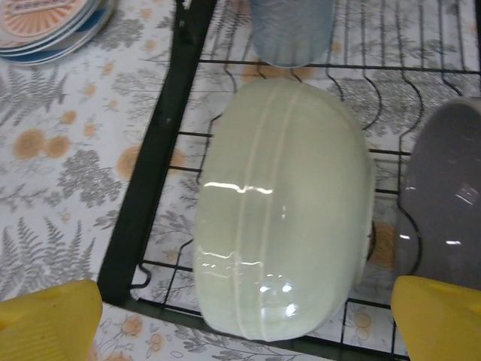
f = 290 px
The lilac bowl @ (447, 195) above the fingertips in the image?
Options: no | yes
yes
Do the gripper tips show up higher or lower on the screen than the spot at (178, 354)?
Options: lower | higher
higher
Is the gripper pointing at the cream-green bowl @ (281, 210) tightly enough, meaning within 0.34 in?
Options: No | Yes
No
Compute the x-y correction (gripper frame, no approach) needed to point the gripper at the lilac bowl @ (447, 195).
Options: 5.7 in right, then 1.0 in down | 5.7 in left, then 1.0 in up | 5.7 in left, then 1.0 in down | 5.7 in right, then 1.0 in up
5.7 in right, then 1.0 in down
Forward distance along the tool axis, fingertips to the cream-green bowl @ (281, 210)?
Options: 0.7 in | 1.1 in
1.1 in
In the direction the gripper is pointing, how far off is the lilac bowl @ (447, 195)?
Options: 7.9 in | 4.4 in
4.4 in
